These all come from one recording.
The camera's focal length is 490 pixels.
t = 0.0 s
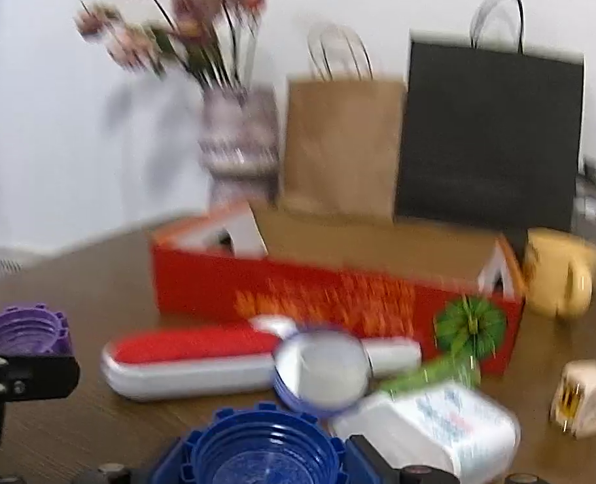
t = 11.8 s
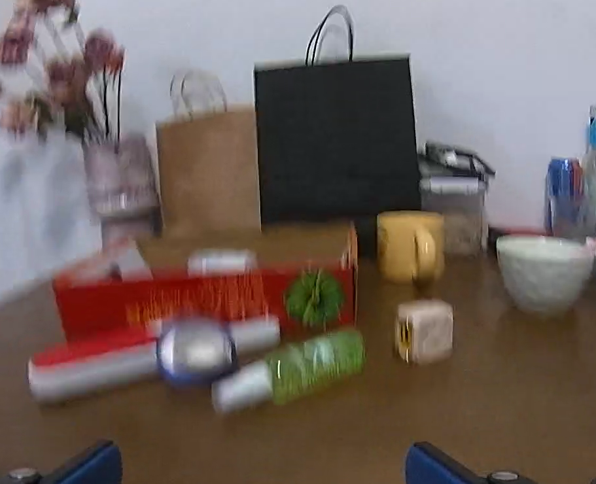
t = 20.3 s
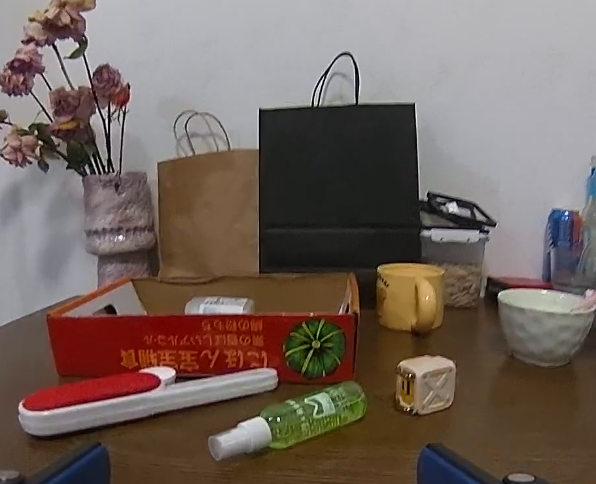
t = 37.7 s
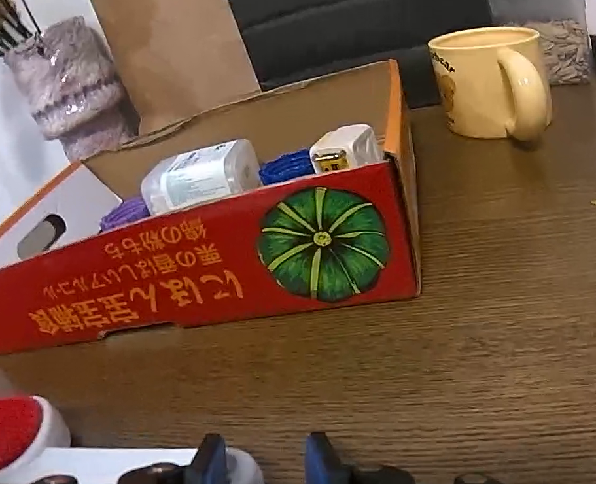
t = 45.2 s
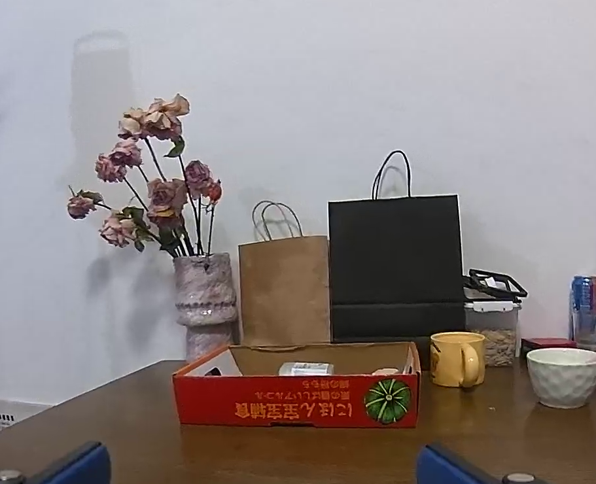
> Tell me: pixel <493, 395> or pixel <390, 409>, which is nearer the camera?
pixel <390, 409>
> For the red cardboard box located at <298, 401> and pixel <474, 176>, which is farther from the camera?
pixel <474, 176>
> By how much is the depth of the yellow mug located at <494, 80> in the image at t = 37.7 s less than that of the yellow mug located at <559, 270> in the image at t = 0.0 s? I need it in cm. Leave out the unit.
16.9
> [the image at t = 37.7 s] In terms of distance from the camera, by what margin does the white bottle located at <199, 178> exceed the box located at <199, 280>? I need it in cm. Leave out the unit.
13.3
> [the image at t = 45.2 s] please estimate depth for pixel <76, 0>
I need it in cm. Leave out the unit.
125.8
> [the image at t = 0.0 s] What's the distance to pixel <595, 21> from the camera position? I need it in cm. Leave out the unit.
61.3
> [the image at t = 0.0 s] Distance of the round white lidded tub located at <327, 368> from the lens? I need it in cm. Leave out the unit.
29.7
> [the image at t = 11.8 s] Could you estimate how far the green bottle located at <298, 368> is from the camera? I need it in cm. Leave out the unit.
35.3
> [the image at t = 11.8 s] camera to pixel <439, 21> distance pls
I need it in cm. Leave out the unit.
78.9
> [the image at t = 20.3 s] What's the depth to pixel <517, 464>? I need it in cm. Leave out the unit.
29.3
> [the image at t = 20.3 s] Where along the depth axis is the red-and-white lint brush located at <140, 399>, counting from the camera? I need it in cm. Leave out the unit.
36.9
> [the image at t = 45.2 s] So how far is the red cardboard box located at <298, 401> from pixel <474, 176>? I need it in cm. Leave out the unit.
63.5
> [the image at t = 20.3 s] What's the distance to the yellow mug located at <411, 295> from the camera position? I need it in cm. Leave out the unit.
62.2
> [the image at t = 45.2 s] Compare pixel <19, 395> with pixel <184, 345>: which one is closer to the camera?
pixel <184, 345>
